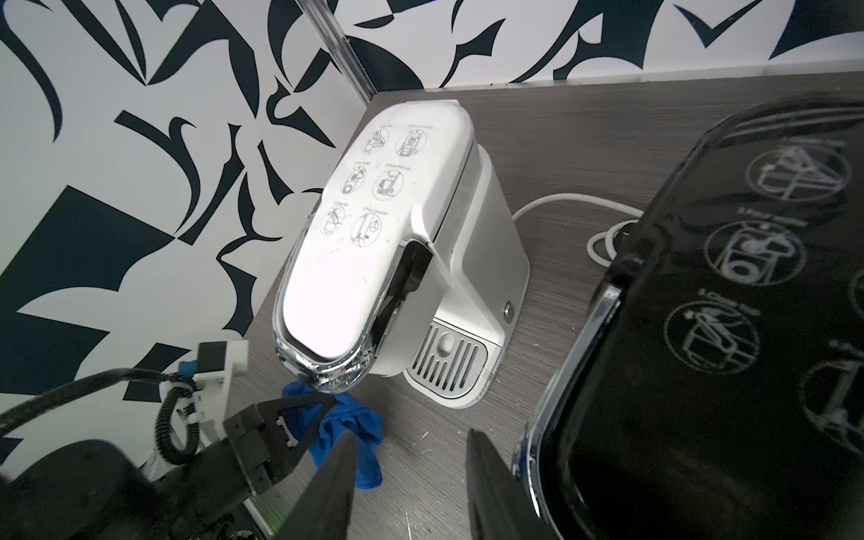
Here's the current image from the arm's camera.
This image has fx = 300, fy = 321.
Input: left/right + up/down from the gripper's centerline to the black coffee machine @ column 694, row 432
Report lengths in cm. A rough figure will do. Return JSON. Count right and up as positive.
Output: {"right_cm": 8, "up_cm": 1}
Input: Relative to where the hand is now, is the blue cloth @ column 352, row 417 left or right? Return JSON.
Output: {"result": "left"}
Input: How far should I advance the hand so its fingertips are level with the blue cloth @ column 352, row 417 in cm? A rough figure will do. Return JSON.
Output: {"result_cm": 16}
